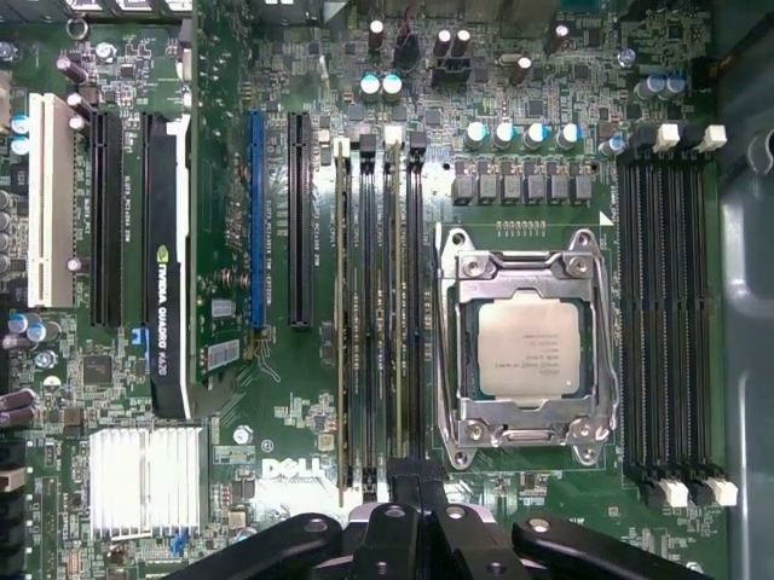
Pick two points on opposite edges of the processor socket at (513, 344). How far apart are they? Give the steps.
True span ≈ 7.6 cm
Endpoints: (434, 347), (610, 342)
Span in pixels = √((610 − 434)² + (347 − 342)²) = 176 px
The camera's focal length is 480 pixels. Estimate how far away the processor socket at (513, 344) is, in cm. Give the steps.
Distance from the camera = focal length × true span / span in pixels = 480 × 7.6 / 176 = 20.7 cm
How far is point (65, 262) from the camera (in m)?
0.196
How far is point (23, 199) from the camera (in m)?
0.201
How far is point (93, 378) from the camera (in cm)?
20.1
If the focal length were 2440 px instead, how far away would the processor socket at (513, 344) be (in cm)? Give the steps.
Distance from the camera = focal length × true span / span in pixels = 2440 × 7.6 / 176 = 105.4 cm
